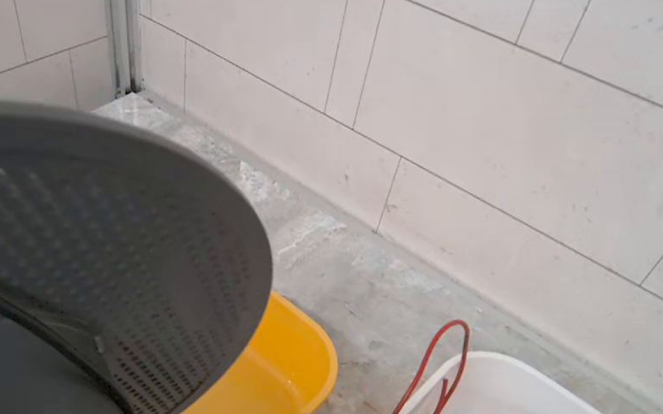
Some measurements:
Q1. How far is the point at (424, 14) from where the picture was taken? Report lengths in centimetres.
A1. Approx. 56.6 centimetres.

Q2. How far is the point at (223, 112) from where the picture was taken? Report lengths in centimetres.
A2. Approx. 74.7 centimetres.

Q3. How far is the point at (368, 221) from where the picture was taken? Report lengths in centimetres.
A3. Approx. 67.4 centimetres.

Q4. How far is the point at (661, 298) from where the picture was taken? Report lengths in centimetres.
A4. Approx. 52.5 centimetres.

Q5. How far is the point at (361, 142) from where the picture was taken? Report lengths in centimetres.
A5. Approx. 64.5 centimetres.

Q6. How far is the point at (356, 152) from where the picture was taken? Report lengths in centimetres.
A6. Approx. 65.3 centimetres.

